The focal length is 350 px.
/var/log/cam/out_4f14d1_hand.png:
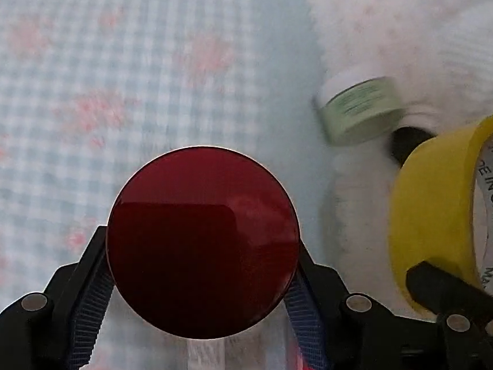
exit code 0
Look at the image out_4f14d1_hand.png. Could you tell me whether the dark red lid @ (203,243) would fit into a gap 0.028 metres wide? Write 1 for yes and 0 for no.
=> 0
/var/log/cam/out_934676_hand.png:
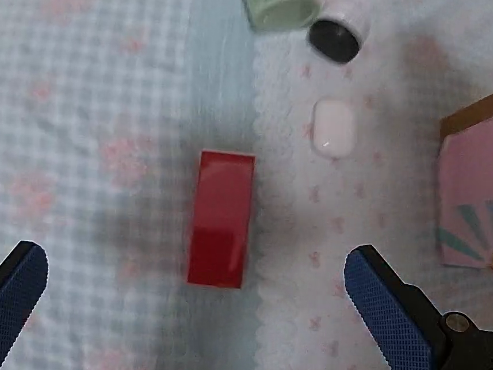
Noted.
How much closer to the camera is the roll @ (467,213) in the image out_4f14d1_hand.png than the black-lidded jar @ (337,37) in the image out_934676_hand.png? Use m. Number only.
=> 0.241
